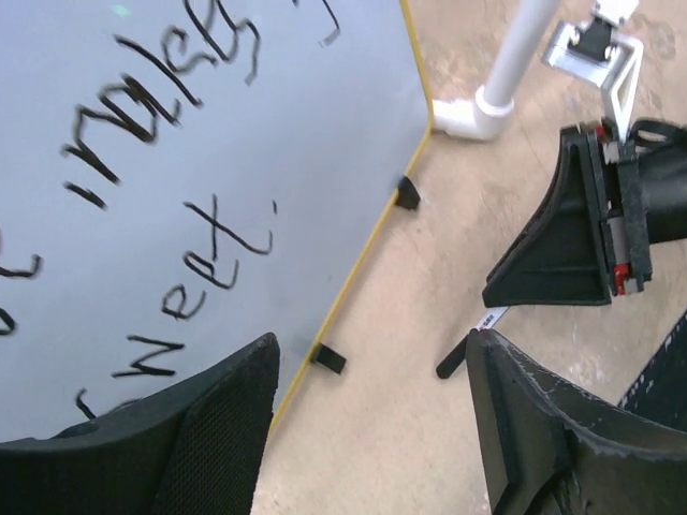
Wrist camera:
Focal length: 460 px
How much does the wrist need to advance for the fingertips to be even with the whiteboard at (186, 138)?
0.087 m
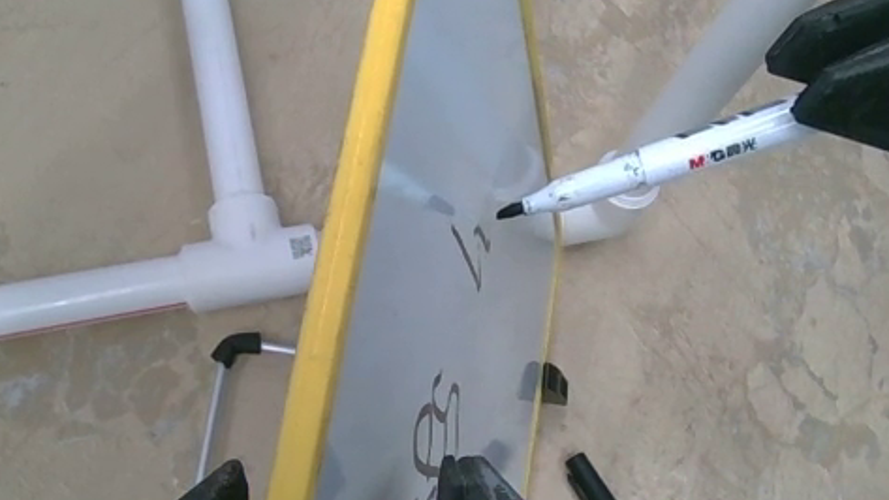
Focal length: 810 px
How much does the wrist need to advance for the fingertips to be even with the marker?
0.075 m
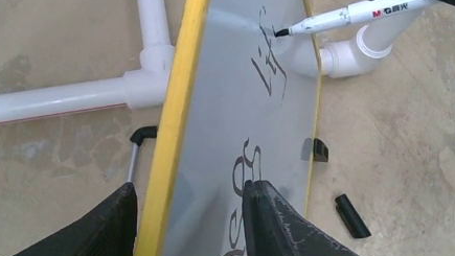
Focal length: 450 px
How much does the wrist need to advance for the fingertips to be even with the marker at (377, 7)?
0.086 m
